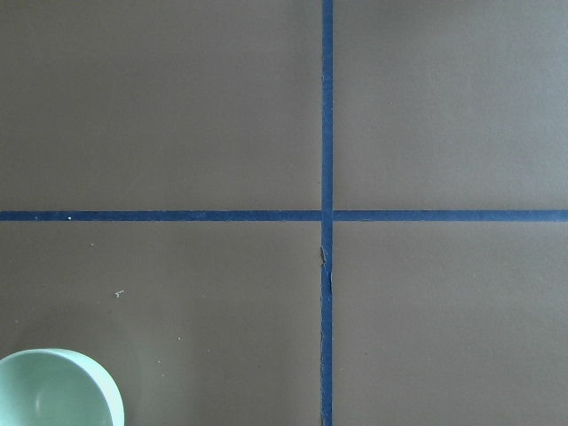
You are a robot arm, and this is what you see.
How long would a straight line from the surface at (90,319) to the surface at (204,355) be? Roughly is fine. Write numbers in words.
One hundred seventeen millimetres.
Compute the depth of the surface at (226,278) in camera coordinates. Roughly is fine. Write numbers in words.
Three hundred eighty-seven millimetres.
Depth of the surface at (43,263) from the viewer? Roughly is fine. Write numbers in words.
Four hundred five millimetres.
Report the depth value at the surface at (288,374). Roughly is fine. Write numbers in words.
Three hundred seventy-seven millimetres.
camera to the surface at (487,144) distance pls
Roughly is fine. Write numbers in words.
Three hundred seventy-three millimetres.
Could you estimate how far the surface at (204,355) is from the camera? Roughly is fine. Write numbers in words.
Three hundred eighty-five millimetres.
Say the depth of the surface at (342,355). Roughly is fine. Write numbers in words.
Three hundred seventy-three millimetres.
